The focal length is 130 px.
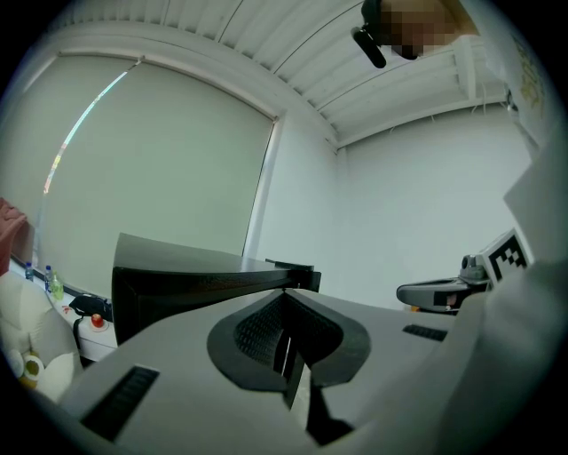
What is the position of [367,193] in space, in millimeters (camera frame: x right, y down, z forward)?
(970, -373, 1381)

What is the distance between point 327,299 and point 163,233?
1.012m

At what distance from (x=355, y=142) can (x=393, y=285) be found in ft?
6.075

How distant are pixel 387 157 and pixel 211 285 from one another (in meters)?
1.925

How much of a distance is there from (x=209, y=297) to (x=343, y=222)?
1615 mm

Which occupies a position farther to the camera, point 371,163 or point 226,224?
point 371,163

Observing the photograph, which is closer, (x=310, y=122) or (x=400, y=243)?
(x=400, y=243)

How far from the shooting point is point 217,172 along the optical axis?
0.931 meters

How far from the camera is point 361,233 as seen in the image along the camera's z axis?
1355 mm

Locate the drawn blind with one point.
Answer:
[151,168]

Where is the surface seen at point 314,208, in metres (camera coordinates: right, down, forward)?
(0.313, -0.174, 1.336)

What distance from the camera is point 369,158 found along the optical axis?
142.1 cm

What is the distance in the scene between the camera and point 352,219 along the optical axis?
145.3 centimetres

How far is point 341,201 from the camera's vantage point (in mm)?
1589

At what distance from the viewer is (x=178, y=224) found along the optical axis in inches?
29.89

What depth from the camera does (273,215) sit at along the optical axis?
101.7 centimetres

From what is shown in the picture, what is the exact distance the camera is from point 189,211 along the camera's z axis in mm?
804
